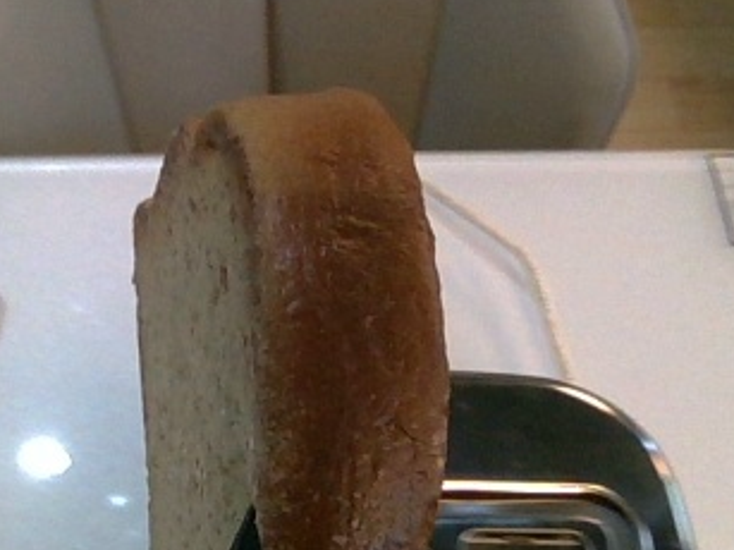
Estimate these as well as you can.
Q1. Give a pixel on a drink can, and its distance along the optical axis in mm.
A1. The camera can't see the drink can from here.

Q2. Work out how far the bread located at (283, 367) is from the camera's viewpoint. Answer in a sentence.
A2. From the lens, the bread located at (283, 367) is about 80mm away.

Q3. Along the viewing direction, how far away is the point at (682, 309)? Answer in a sentence.
A3. In this image, the depth of the point at (682, 309) is roughly 568mm.

